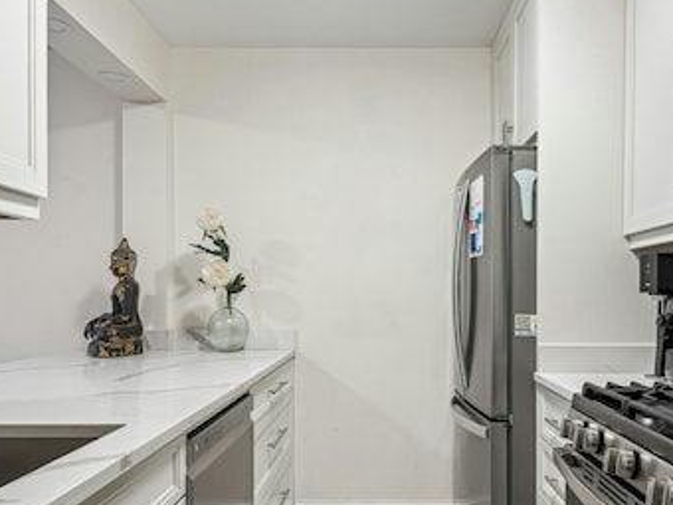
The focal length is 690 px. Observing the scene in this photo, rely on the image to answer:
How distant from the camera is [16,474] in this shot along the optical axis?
53.8 inches

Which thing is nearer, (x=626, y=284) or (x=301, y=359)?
(x=626, y=284)

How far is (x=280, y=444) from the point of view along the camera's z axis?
3.04 meters

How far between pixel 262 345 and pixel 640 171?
200 centimetres

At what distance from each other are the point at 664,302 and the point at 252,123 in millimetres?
2262

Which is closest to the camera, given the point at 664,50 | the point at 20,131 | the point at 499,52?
the point at 20,131

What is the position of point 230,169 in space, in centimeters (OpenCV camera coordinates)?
(-55, -43, 365)

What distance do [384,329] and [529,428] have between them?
3.97 feet

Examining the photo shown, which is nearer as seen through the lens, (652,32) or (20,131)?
(20,131)

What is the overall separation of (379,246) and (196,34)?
4.52 feet

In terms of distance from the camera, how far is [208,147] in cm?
367

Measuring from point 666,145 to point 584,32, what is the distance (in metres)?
0.67

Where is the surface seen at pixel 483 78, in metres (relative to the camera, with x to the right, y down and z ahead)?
(0.76, -0.89, 3.61)

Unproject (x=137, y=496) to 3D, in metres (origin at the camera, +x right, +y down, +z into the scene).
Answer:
(-0.37, 0.45, 1.26)

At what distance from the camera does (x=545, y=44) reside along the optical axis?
2588mm

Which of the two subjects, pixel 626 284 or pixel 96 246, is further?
pixel 96 246

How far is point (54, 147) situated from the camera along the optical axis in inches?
144

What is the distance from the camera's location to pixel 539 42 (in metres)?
2.60

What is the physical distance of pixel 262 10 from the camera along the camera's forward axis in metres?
3.21

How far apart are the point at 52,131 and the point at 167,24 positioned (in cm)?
85

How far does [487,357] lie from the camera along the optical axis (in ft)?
8.44

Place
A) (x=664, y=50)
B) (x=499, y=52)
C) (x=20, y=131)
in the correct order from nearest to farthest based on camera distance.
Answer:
(x=20, y=131)
(x=664, y=50)
(x=499, y=52)

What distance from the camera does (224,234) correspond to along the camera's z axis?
358 centimetres
